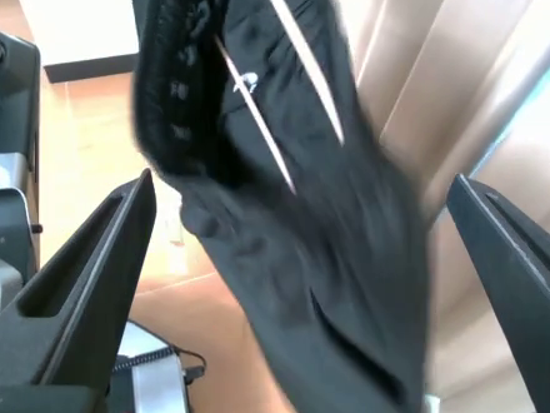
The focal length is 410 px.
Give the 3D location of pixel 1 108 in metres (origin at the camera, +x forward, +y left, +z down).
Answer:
(0.457, 0.313, -0.113)

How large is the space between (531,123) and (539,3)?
16.6cm

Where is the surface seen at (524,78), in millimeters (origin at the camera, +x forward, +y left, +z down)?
(587, -365, -188)

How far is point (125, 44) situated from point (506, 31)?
4.923ft

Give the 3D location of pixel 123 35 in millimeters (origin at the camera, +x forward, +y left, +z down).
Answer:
(1632, 617, -694)

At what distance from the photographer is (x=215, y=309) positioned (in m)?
1.222

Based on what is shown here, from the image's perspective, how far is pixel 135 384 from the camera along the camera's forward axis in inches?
34.02

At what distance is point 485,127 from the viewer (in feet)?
2.207

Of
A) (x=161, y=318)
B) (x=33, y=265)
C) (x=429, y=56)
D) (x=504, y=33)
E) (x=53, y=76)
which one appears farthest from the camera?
(x=53, y=76)

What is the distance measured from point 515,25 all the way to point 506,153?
0.196 metres

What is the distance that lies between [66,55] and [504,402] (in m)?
1.844

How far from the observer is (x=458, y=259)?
0.856 metres

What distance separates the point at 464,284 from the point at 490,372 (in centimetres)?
20.1

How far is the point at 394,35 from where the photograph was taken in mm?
810

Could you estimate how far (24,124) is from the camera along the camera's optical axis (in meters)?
0.454

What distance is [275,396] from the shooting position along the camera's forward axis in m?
1.097

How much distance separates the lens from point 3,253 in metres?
0.387

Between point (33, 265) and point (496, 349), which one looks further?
point (496, 349)

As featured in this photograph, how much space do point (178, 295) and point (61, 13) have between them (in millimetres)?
1136

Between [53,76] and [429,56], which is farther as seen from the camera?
[53,76]

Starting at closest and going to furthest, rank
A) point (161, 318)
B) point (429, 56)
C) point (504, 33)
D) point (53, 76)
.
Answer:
point (504, 33) < point (429, 56) < point (161, 318) < point (53, 76)

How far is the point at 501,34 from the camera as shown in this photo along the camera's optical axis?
59.7 cm

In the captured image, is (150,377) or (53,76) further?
(53,76)
